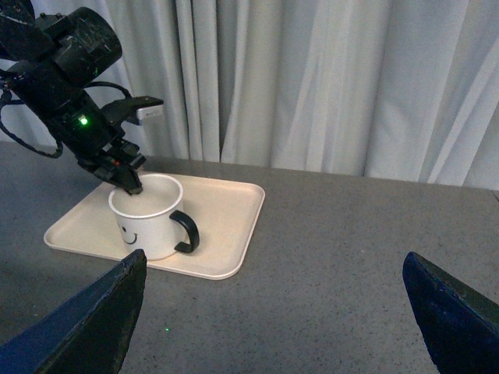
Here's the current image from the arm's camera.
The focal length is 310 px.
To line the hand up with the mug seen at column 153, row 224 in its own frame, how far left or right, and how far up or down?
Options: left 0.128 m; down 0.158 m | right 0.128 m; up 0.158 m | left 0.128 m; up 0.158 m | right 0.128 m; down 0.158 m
left 0.128 m; down 0.158 m

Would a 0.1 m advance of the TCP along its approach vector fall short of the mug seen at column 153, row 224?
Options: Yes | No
Yes

